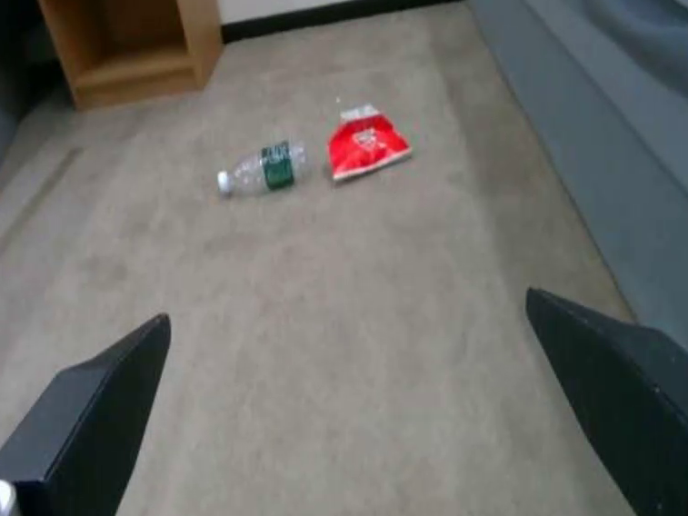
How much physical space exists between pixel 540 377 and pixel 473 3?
39.31 inches

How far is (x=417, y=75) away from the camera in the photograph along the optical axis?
1.147 metres

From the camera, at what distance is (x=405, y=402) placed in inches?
21.20

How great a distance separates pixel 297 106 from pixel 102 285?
22.65 inches

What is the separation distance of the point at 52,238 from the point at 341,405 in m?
0.692

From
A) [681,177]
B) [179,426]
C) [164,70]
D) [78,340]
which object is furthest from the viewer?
[164,70]

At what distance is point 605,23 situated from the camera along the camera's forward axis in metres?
0.531

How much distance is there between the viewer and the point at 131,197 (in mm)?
934

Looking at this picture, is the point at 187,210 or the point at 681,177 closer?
the point at 681,177

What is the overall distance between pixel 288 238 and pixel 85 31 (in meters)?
1.023

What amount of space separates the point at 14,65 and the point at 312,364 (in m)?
1.361

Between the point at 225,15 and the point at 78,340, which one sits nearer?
the point at 78,340

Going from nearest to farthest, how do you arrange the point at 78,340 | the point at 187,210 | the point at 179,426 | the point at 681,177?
1. the point at 681,177
2. the point at 179,426
3. the point at 78,340
4. the point at 187,210

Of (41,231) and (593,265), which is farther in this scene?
(41,231)

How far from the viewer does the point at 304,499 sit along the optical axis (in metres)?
0.472

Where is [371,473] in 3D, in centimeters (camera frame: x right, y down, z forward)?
(2.9, 17.4, 48.5)

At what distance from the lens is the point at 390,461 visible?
0.491 meters

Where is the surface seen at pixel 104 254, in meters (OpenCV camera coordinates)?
(-0.448, -0.004, 0.811)

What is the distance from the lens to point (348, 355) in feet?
1.946

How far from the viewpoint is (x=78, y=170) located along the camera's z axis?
1058mm

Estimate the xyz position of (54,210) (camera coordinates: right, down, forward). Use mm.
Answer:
(-633, -78, 940)

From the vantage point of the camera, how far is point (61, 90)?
1.457 metres

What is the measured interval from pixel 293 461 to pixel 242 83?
3.200 feet
